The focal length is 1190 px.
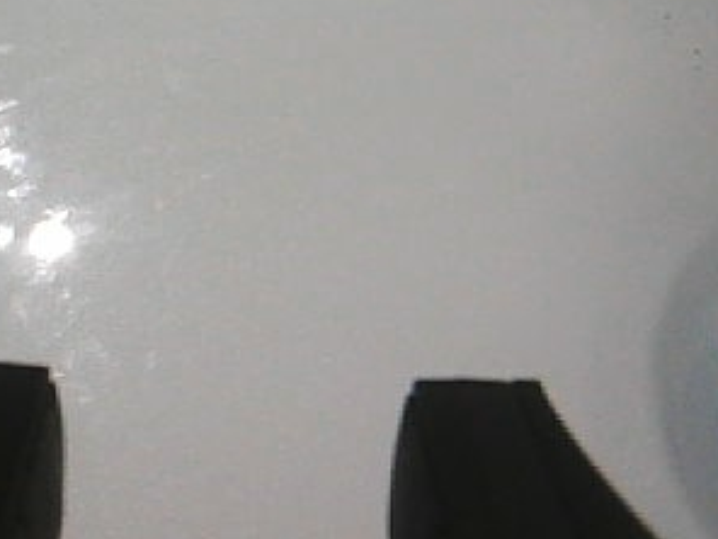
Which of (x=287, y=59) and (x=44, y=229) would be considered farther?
(x=287, y=59)

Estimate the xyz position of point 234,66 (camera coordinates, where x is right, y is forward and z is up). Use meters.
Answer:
(-0.049, 0.463, 0.080)

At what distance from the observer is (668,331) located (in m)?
0.431

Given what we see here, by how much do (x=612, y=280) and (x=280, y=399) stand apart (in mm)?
129

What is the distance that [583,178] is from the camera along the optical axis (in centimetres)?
45.8

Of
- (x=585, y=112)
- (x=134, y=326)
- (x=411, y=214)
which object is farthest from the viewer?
(x=585, y=112)

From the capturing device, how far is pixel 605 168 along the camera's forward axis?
0.461 meters

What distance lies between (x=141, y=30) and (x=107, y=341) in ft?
0.449

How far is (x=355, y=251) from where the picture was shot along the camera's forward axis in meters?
0.431

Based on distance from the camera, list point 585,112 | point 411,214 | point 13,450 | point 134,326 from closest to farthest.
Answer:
point 13,450
point 134,326
point 411,214
point 585,112

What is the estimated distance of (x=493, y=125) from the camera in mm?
465

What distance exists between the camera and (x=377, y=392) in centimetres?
40.6

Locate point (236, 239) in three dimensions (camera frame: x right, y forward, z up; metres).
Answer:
(-0.044, 0.427, 0.011)

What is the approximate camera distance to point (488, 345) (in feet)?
1.378

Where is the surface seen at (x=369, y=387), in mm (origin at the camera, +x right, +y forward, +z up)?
(3, 407, -39)

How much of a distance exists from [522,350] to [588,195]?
72mm

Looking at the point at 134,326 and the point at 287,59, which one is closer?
the point at 134,326

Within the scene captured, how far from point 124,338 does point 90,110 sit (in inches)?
3.81

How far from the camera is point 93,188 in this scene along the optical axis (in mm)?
429

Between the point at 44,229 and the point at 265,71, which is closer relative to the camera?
the point at 44,229

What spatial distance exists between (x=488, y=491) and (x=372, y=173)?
35.4 cm

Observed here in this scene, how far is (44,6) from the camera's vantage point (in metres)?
0.466

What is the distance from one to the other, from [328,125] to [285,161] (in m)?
0.024
